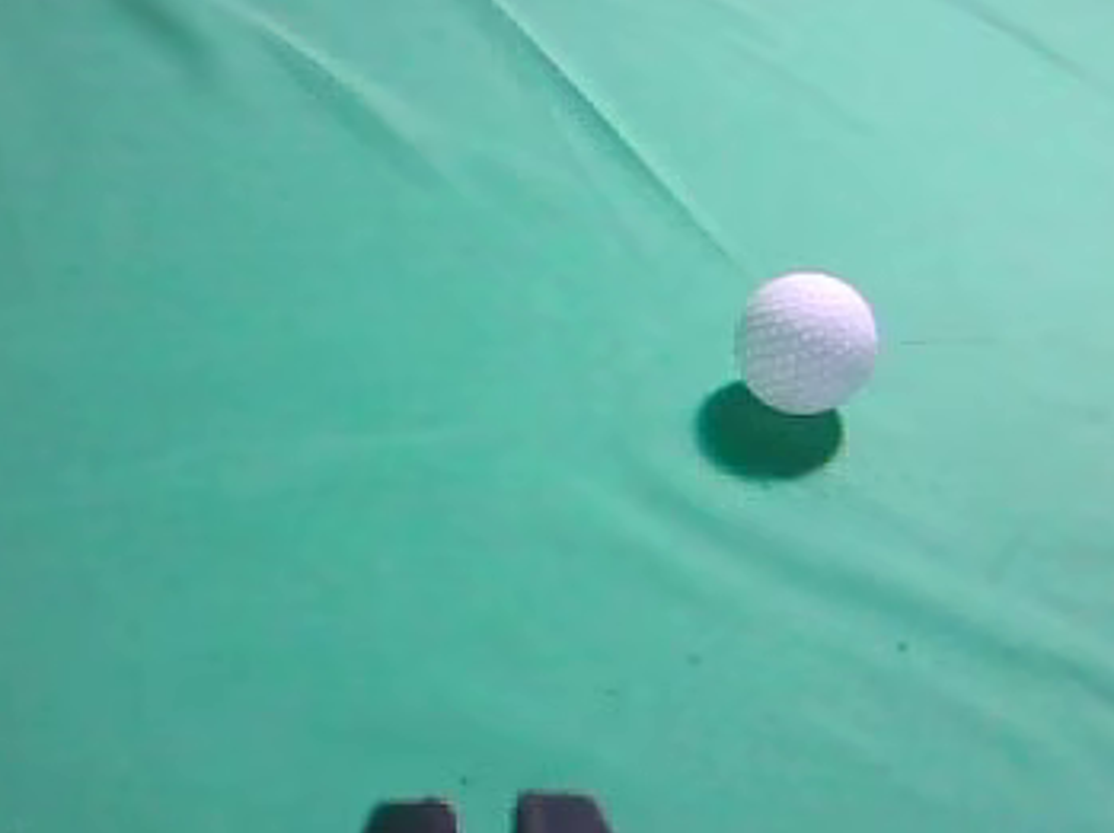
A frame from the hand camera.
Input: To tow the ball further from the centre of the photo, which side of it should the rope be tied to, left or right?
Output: right
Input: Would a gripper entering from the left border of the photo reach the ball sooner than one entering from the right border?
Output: no
